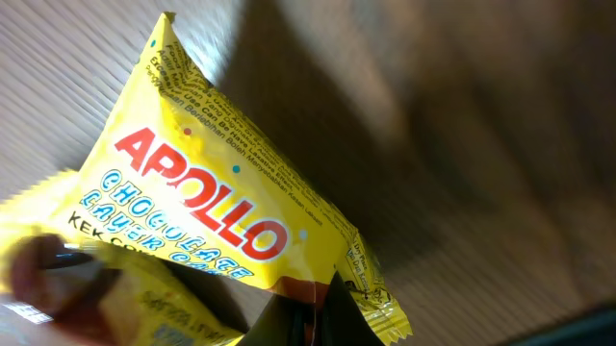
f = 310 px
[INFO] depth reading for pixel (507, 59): 0.08 m
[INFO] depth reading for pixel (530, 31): 0.07 m
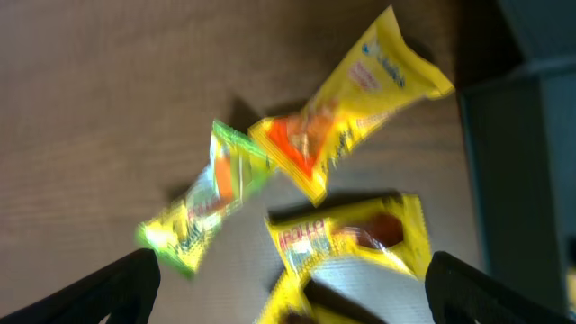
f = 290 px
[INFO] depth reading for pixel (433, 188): 0.20 m
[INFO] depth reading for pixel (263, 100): 0.22 m
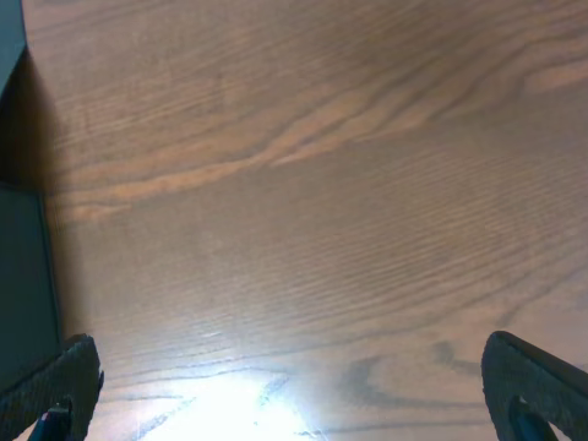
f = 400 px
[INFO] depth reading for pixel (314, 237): 0.35 m
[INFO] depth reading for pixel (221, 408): 0.34 m
